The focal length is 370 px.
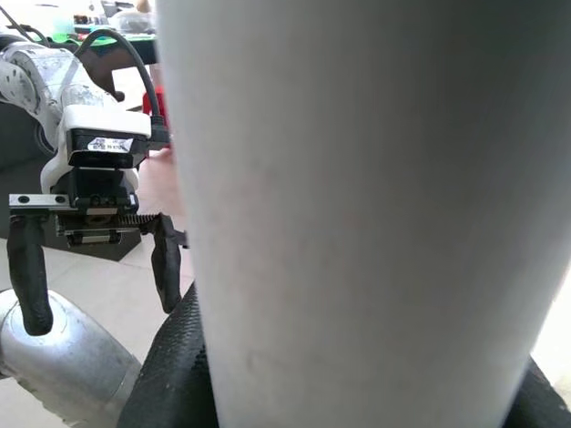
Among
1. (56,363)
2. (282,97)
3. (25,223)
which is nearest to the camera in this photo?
(282,97)

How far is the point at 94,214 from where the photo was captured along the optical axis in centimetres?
24.6

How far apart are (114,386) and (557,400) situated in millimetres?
394

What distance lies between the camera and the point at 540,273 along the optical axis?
55 millimetres

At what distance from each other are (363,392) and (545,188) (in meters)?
0.04

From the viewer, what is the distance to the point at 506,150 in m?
0.05

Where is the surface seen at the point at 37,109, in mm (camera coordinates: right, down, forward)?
(-194, -82, 287)

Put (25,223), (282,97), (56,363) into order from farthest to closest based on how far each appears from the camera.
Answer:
1. (56,363)
2. (25,223)
3. (282,97)

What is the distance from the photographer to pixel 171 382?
64 millimetres

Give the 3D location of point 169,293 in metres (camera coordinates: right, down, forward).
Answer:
(-0.081, 0.055, 0.256)

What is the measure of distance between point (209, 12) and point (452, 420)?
74 mm

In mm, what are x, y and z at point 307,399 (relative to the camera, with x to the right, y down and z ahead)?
(4, 32, 63)

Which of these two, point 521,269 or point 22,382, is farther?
point 22,382

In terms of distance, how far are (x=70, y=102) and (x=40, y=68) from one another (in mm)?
46

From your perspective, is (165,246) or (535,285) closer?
(535,285)

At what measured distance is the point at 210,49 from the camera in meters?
0.05

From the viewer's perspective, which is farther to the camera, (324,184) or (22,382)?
(22,382)

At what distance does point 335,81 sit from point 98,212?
238 mm

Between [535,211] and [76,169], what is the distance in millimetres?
253

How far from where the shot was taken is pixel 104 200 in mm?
243

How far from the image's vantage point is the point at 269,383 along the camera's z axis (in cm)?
6.4

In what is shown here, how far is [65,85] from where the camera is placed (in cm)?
28.4

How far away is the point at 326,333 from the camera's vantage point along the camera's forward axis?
0.188ft
